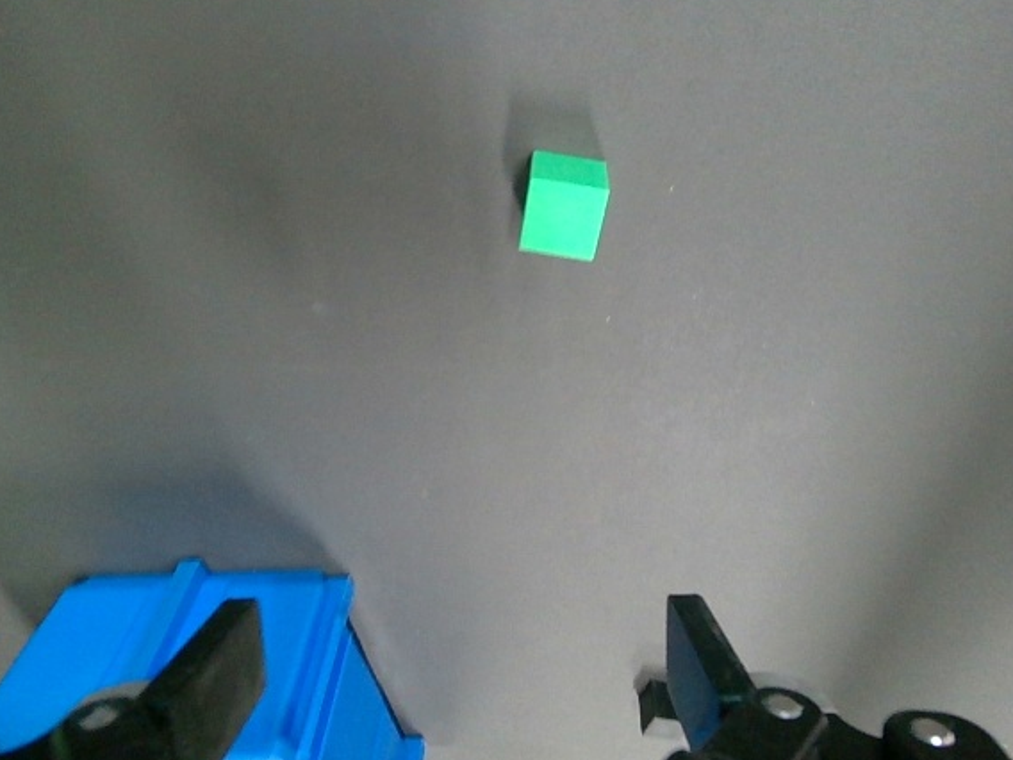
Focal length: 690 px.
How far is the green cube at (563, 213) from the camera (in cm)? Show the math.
Actual span ≈ 4.7 cm
Edge pixels: (557, 256), (573, 156)
Span in pixels = √((573 − 557)² + (256 − 156)²) = 101 px
Depth = focal length × actual span / span in pixels = 690 × 4.7 / 101 = 32.1 cm
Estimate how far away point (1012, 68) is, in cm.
29.1
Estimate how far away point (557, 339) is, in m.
0.391
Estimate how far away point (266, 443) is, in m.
0.454
